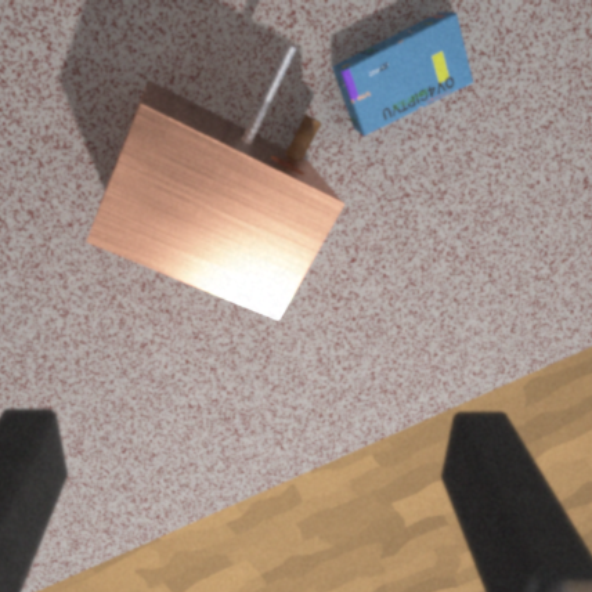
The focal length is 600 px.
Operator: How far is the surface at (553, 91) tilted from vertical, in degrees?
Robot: 90
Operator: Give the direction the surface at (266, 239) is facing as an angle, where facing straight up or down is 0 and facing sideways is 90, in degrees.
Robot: 0
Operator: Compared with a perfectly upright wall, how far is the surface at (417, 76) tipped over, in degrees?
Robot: 90
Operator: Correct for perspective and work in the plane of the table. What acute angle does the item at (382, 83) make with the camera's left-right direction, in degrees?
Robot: 23
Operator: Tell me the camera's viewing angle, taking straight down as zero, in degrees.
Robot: 28
